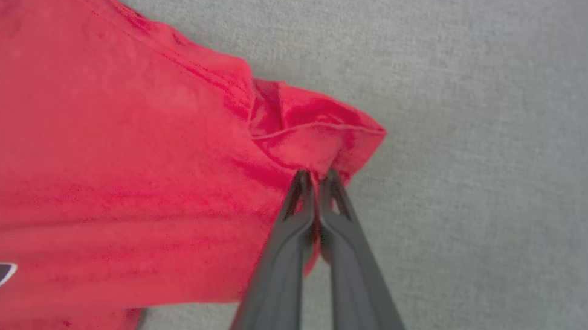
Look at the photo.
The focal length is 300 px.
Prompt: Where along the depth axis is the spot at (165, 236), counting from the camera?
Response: 15.5 cm

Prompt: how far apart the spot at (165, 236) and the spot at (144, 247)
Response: 1.2 cm

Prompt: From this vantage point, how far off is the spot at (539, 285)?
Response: 14.8 cm

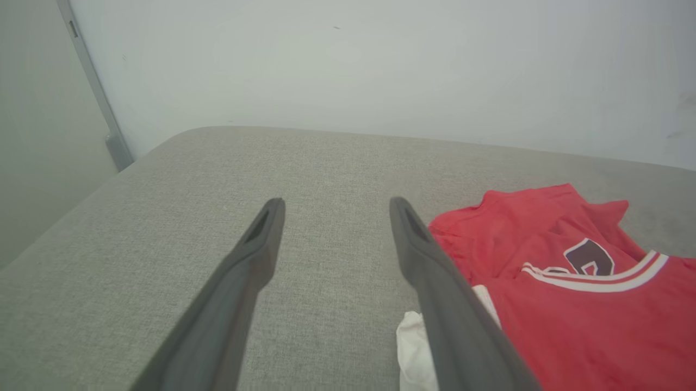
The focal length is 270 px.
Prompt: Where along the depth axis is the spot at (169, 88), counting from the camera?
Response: 65.3 cm

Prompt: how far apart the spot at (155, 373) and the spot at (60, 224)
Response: 37.2 cm

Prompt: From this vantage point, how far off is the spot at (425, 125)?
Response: 64.9 cm

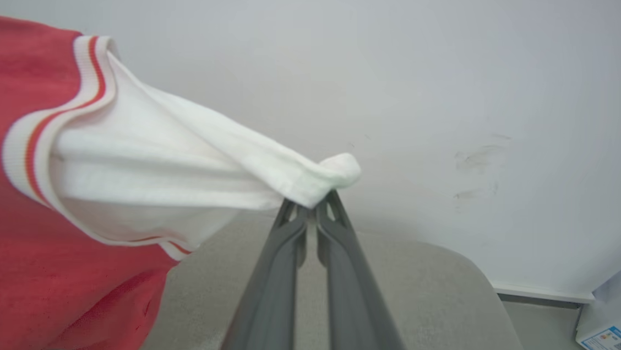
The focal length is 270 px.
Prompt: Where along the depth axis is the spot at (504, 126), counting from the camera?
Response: 46.6 cm

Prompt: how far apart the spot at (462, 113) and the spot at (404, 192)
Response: 18.9 cm

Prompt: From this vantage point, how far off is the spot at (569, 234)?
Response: 59.1 cm

